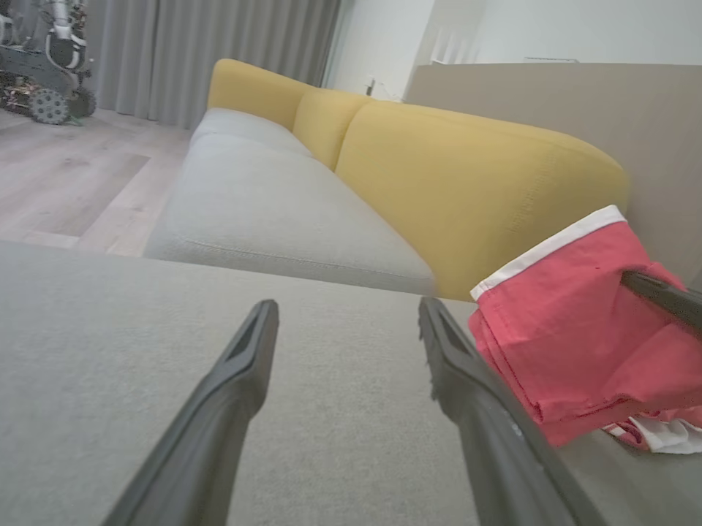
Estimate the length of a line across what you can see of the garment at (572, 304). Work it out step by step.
Actual span ≈ 14.7 cm
Edges: (536, 246), (639, 413)
Span in pixels = sqrt((639 - 536)^2 + (413 - 246)^2) = 196 px
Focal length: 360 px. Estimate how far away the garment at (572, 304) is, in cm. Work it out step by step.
Depth = focal length * actual span / span in pixels = 360 * 14.7 / 196 = 27.0 cm
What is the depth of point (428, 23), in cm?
165.7
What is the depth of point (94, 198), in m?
1.365
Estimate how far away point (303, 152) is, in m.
1.697
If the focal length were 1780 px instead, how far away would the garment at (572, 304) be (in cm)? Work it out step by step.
Depth = focal length * actual span / span in pixels = 1780 * 14.7 / 196 = 133.5 cm
